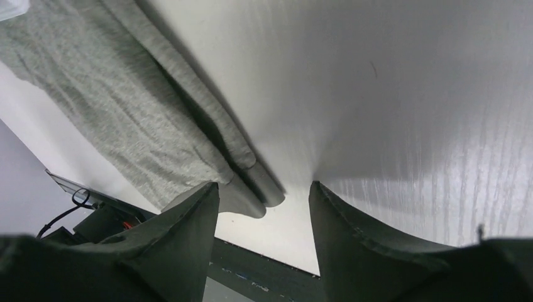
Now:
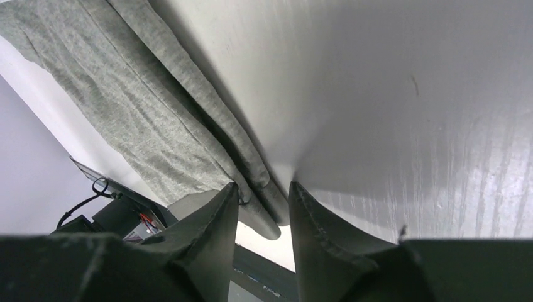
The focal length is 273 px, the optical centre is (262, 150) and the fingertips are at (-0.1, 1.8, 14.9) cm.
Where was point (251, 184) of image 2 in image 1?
[236, 167]
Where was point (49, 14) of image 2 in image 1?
[38, 29]
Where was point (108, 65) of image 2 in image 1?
[96, 70]
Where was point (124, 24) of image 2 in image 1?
[114, 20]
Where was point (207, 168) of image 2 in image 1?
[193, 159]
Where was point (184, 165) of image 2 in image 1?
[172, 161]
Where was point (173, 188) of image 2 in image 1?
[164, 190]
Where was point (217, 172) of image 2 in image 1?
[202, 161]
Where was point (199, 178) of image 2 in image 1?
[187, 171]
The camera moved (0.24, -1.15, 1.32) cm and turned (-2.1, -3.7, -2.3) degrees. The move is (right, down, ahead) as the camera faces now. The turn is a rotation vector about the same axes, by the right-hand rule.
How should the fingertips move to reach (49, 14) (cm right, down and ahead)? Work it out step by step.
In image 1: (38, 29)
Lens distortion: small
Corrected for the turn = (38, 29) rotated by (2.1, 3.7, 2.3) degrees = (68, 15)
Shift in x = 68 - 49 = 19 px
Pixels from centre = 68 - 262 = -194 px
Depth = (focal length * move right - pixels from centre * move ahead) / shift = (273 * 0.24 - (-194) * 1.32) / 19 = (65.52 - (-256.08)) / 19 = 321.6 / 19 = 16.9 cm
Right of the camera = (x - centre x) * depth / focal length = (49 - 262) * 16.9 / 273 = -13.2 cm
Down from the camera = (y - centre y) * depth / focal length = (14 - 150) * 16.9 / 273 = -8.4 cm
From the fingertips = (right, down, depth) - fingertips = (-13.2, -8.4, 16.9) - (-0.1, 1.8, 14.9) = (-13.1, -10.2, 2.0) cm
Would closing now pinch that exact spot? no
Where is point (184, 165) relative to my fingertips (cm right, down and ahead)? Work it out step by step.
In image 1: (172, 161)
Lens distortion: small
Corrected for the turn = (172, 161) rotated by (2.1, 3.7, 2.3) degrees = (191, 148)
Shift in y = 148 - 165 = -17 px
Pixels from centre = 148 - 150 = -2 px
Depth = (focal length * move down - pixels from centre * move ahead) / shift = (273 * (-1.15) - (-2) * 1.32) / (-17) = (-313.95 - (-2.64)) / (-17) = -311.31 / (-17) = 18.3 cm
Right of the camera = (x - centre x) * depth / focal length = (184 - 262) * 18.3 / 273 = -5.2 cm
Down from the camera = (y - centre y) * depth / focal length = (165 - 150) * 18.3 / 273 = 1.0 cm
From the fingertips = (right, down, depth) - fingertips = (-5.2, 1.0, 18.3) - (-0.1, 1.8, 14.9) = (-5.1, -0.8, 3.4) cm
Would closing now pinch that exact spot? no
